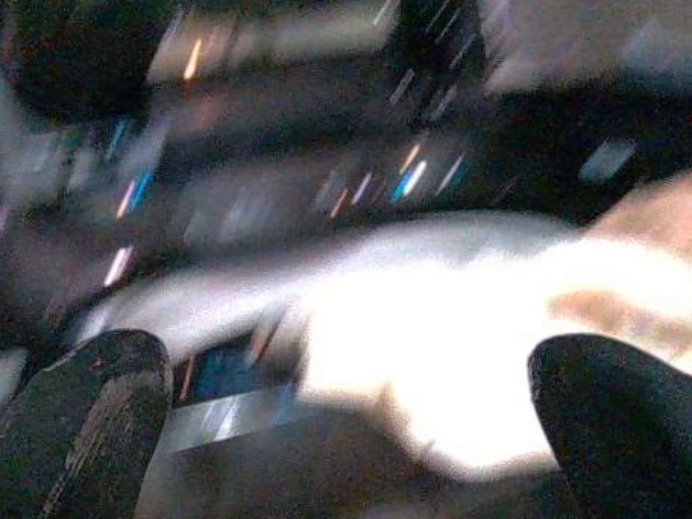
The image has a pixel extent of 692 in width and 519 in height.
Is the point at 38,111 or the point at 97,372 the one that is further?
the point at 38,111

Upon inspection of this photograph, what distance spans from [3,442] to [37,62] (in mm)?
441

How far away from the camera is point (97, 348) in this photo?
8.7 cm

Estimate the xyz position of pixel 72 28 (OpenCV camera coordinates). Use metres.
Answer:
(-0.194, -0.164, 0.433)

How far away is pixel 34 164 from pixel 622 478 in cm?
47.7

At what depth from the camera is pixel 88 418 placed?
0.068 meters

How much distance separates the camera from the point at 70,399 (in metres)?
0.072

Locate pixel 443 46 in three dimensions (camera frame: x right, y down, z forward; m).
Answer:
(0.088, -0.192, 0.578)

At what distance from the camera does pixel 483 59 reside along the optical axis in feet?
1.933

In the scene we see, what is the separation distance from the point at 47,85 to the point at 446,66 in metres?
0.342

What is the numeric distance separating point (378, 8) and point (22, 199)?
330mm

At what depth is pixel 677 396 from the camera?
0.074m

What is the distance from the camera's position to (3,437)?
6.6 cm

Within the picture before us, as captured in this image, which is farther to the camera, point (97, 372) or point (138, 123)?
point (138, 123)

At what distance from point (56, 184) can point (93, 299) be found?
0.097 meters

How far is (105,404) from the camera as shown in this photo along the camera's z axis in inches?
2.84

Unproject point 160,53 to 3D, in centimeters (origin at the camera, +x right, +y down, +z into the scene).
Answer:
(-14.2, -15.7, 47.1)

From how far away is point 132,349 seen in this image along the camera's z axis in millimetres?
87

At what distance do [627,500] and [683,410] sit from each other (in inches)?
0.56

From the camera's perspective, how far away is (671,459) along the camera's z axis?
69 mm

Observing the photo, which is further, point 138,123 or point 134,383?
point 138,123
